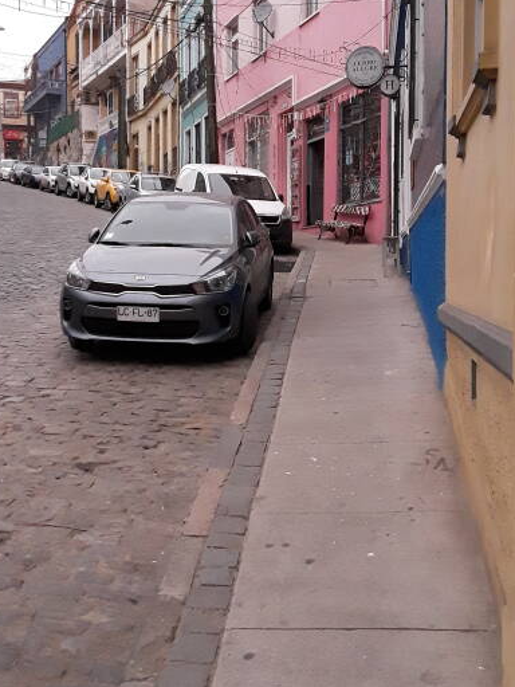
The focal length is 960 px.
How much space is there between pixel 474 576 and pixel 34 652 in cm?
174

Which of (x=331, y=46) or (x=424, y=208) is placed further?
(x=331, y=46)

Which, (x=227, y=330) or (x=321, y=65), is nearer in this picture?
(x=227, y=330)

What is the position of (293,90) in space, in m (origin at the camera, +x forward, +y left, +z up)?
(23.72, -0.90, 6.37)

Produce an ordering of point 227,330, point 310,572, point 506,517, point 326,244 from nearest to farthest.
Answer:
point 506,517 → point 310,572 → point 227,330 → point 326,244

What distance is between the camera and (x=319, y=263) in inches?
615

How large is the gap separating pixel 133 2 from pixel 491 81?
43847 mm

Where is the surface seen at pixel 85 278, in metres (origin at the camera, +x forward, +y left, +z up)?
(8.50, 1.53, 0.58)

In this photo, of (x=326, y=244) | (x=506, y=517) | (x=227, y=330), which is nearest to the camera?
(x=506, y=517)

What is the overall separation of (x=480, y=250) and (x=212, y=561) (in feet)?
5.92

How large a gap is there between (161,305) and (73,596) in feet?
14.9

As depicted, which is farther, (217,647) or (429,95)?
(429,95)

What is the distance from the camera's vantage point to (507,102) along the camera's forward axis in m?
3.39

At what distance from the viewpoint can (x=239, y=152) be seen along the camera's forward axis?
97.7 feet

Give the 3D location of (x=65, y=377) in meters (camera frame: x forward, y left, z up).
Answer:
(7.83, 1.57, -0.27)

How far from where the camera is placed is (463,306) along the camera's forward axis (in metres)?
5.00

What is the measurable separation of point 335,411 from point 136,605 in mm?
2954

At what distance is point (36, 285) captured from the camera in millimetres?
13031

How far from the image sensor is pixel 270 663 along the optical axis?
3.34 m

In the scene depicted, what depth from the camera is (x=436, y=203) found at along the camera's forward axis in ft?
24.3

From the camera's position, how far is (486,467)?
13.2 feet

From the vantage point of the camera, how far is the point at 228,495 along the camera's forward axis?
5.06m

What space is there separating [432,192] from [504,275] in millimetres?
4356
